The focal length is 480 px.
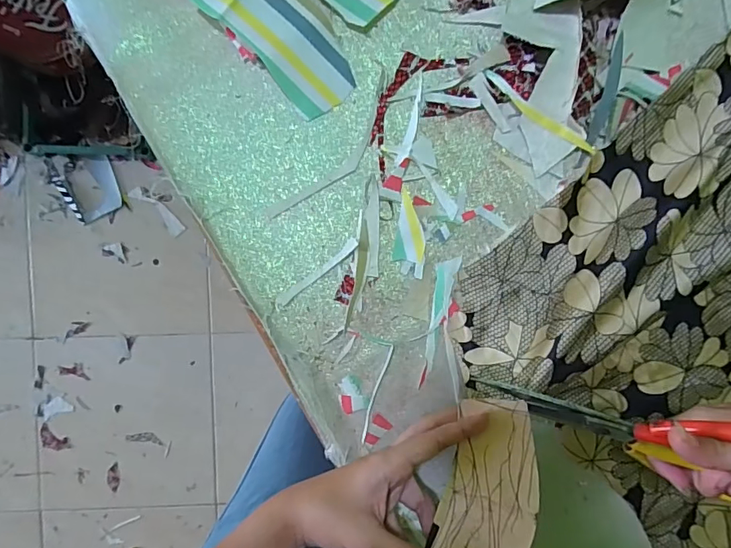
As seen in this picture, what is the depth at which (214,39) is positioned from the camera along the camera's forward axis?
369 mm

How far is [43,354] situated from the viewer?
1110 millimetres

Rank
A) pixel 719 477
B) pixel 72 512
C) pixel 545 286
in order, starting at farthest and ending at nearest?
pixel 72 512
pixel 545 286
pixel 719 477

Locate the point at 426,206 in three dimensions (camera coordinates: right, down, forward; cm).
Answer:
(4.7, -5.1, 36.9)

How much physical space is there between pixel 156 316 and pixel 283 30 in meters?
0.91

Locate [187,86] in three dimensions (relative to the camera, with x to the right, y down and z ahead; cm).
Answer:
(-13.6, -14.2, 37.2)

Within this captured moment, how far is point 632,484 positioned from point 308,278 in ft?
1.00

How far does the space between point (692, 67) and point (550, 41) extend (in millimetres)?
116

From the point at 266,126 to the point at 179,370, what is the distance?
0.89 metres

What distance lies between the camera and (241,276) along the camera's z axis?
0.36m

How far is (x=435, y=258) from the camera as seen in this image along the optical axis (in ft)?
1.21

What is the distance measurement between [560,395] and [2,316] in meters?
1.23

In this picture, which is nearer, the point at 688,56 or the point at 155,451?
the point at 688,56

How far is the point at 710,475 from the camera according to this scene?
292 millimetres

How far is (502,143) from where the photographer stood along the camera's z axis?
1.220 ft

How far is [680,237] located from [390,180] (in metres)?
0.22

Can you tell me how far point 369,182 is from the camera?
0.37m

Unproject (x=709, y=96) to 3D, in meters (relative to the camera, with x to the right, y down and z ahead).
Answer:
(0.262, -0.134, 0.365)

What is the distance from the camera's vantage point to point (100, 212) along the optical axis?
1.10 metres

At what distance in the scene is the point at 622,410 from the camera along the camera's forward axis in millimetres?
369

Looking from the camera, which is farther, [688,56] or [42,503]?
[42,503]

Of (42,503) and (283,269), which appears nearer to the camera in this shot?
(283,269)

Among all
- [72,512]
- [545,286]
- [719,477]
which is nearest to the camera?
[719,477]
